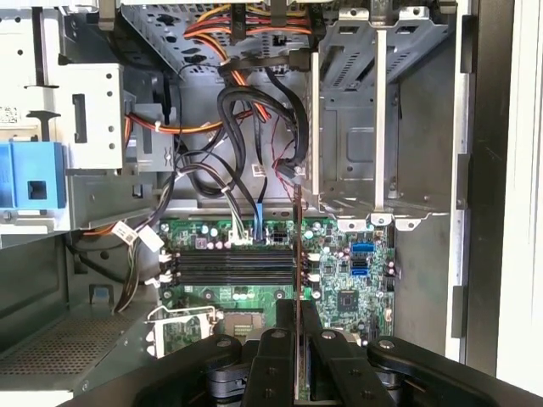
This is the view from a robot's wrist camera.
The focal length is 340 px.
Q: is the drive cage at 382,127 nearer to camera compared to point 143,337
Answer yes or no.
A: yes
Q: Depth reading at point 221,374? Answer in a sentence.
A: I'd say 4.0 inches.
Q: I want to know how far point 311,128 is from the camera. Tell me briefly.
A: Around 8.4 inches.
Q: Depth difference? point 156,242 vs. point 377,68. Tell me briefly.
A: 4.8 inches farther.
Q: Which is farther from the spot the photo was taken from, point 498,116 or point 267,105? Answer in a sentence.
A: Point 267,105 is deeper.
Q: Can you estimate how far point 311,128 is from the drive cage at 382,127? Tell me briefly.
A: ~1.7 inches
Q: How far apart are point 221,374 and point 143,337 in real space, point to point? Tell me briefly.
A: ~10.3 inches
